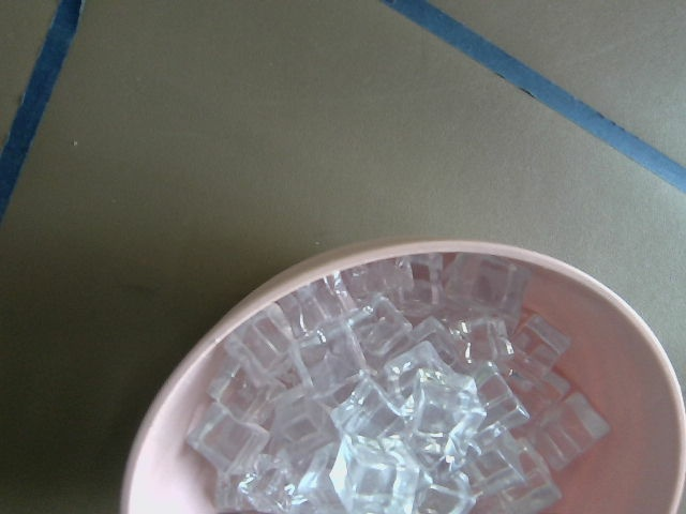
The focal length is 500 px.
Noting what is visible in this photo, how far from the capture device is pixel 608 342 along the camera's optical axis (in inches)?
7.42

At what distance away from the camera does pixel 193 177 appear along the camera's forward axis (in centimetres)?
22.7

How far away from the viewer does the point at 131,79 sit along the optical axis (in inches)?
8.35

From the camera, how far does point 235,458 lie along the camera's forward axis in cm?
21.0

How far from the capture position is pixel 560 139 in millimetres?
244

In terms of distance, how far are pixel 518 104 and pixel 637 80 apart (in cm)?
6.1

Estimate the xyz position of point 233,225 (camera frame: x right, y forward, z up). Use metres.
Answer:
(-0.053, 0.235, 0.014)

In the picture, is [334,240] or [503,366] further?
[334,240]

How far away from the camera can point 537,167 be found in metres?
0.247

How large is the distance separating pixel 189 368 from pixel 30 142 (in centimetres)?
13.9

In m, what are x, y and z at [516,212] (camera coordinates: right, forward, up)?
(0.087, 0.252, 0.022)

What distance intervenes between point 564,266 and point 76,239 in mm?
205

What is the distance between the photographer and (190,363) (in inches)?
5.71

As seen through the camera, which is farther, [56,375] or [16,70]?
[56,375]

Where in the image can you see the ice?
(397, 419)

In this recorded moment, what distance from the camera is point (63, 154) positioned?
0.217 m

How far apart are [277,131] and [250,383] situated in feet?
0.368
